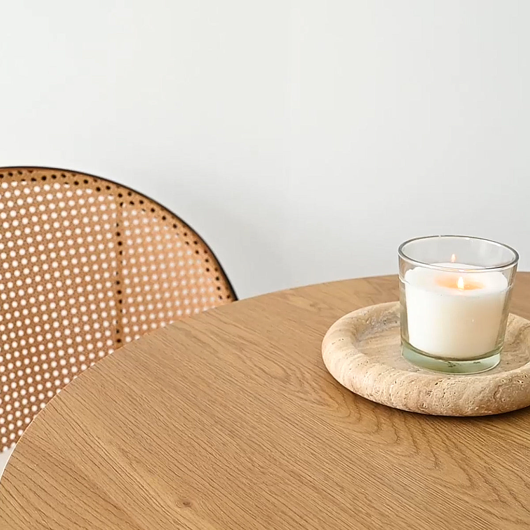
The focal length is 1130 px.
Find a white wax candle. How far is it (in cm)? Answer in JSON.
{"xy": [454, 310], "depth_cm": 81.4}
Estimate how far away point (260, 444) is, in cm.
75.3
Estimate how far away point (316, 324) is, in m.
0.941
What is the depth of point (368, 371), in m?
0.799
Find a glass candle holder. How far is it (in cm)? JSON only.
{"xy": [454, 301], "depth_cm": 81.4}
